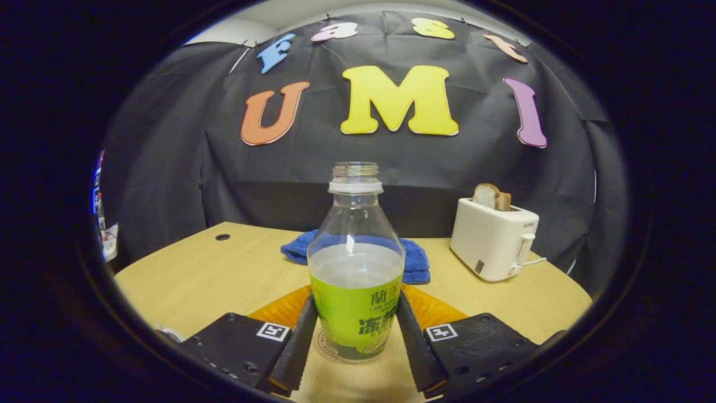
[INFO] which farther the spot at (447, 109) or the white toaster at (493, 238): The spot at (447, 109).
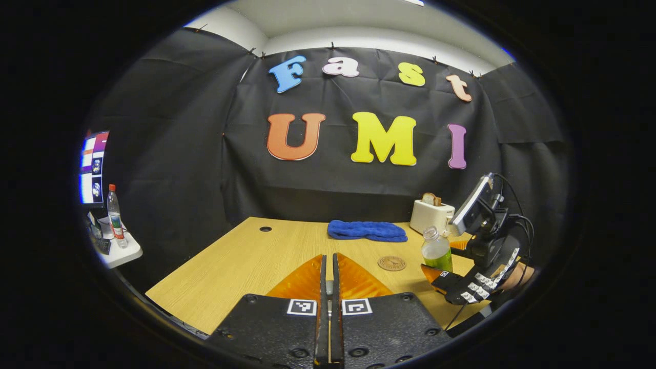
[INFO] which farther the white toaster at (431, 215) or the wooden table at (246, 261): The white toaster.
